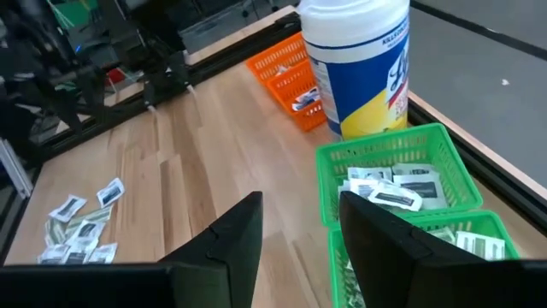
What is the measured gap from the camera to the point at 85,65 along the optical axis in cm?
38.6

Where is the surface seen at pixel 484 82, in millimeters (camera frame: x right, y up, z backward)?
(1117, 385, -1489)

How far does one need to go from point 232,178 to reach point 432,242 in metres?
0.401

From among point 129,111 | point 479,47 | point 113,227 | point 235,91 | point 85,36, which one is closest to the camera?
point 113,227

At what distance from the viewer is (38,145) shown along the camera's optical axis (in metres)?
0.668

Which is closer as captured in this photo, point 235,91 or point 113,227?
point 113,227

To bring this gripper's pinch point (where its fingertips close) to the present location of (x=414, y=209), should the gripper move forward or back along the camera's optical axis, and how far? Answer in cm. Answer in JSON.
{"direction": "forward", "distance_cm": 16.7}

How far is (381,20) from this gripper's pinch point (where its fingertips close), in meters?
0.210

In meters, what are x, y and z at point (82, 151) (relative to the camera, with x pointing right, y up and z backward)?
(-0.472, 0.004, -0.660)

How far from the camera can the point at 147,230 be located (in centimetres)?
43.6

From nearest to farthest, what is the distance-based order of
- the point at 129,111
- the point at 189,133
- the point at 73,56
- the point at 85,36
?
the point at 73,56 → the point at 189,133 → the point at 129,111 → the point at 85,36

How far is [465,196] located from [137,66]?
2.176 ft

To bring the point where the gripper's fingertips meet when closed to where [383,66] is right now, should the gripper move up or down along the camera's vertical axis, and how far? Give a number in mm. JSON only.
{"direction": "up", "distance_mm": 106}

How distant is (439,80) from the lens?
5.263 feet

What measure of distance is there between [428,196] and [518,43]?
189.9 cm

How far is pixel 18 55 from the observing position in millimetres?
329

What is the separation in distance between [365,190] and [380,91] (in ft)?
0.365

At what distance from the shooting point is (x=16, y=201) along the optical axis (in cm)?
60.4

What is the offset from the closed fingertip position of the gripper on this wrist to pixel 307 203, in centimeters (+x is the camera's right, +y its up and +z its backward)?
(2.9, -4.9, -26.8)

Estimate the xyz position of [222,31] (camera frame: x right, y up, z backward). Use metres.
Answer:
(-0.615, 1.347, -3.040)

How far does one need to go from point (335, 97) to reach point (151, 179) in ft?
1.234

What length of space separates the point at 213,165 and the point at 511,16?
2.234 meters

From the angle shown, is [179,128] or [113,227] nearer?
[113,227]

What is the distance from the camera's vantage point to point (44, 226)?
0.522 m

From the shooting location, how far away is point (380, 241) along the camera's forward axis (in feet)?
0.235

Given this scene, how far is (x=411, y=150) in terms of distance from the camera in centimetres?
34.8

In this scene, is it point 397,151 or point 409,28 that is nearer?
point 397,151
